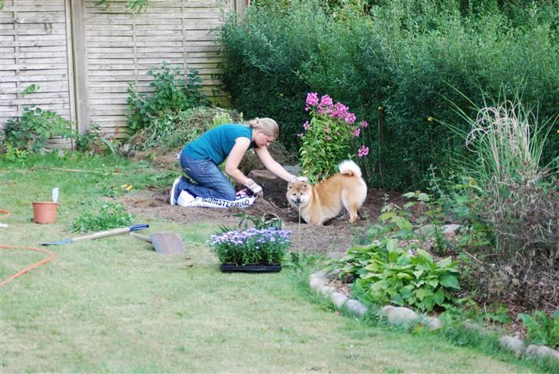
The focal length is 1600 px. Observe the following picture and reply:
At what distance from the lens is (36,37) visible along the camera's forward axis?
26.4m

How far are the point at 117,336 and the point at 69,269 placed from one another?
116 inches

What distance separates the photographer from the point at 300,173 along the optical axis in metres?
20.8

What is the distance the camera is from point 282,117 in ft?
79.8

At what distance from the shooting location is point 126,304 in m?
11.0

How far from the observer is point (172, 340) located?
9.59 metres

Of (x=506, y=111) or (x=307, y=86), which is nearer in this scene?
(x=506, y=111)

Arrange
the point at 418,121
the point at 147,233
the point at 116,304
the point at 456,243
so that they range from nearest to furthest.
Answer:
the point at 116,304, the point at 456,243, the point at 147,233, the point at 418,121

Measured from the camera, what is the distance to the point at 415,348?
9.50 m

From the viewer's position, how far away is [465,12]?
30.5 m

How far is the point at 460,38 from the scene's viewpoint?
17397mm

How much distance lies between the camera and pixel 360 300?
36.4 ft

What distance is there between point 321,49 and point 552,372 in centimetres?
1328

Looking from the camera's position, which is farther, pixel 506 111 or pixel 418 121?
pixel 418 121

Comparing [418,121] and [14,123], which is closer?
[418,121]

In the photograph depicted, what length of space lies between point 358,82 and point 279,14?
725 centimetres

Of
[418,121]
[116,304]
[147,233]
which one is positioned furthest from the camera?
[418,121]

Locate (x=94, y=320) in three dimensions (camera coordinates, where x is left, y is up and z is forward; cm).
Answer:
(119, -86, 1027)

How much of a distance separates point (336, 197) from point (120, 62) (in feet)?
34.5

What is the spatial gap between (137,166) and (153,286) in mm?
12547

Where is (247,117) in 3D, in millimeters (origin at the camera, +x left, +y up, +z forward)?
(529, 1160, 26504)

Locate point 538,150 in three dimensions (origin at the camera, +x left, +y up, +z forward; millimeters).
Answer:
(-2250, 320, 13862)

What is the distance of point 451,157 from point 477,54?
119 cm
